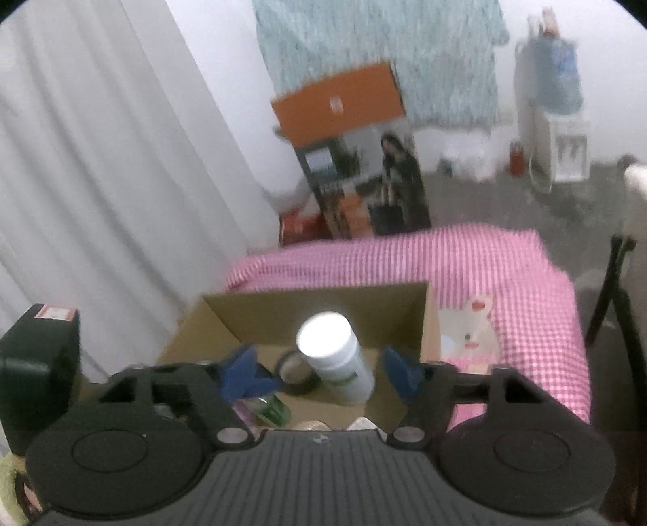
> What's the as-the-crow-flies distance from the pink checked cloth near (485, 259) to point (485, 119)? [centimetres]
Approximately 129.8 cm.
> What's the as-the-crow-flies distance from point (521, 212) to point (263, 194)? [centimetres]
Approximately 118.1 cm.
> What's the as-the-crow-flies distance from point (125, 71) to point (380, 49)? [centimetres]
Approximately 120.3 cm.
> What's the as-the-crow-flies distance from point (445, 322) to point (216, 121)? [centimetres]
Approximately 126.1 cm.
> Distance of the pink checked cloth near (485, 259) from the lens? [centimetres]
I'd say 37.8 cm.
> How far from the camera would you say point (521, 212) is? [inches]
I'd estimate 41.7 in.
